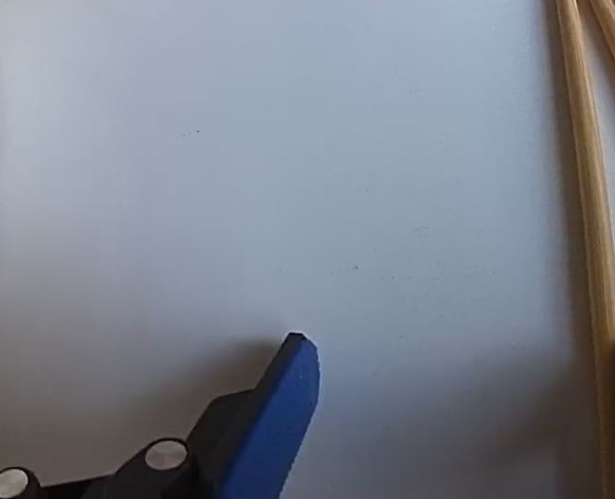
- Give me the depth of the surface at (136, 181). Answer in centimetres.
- approximately 16.0 centimeters
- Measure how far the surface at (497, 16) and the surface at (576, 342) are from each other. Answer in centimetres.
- approximately 9.4 centimeters
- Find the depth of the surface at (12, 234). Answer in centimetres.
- approximately 16.8 centimeters
